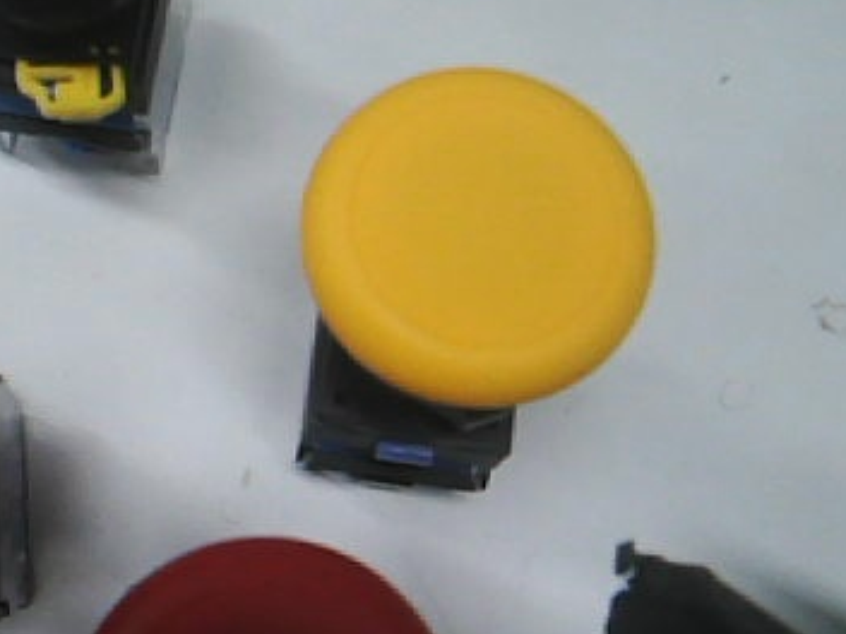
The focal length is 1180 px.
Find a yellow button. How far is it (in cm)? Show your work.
Position in the image: (479, 217)
Endpoints: (304, 237), (652, 237)
Span in the image = 652 − 304 = 348 px
Real span ≈ 3.7 cm
Depth = focal length × real span / span in the image = 1180 × 3.7 / 348 = 12.5 cm
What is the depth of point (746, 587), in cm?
19.2
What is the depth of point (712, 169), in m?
0.210
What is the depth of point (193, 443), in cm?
19.5
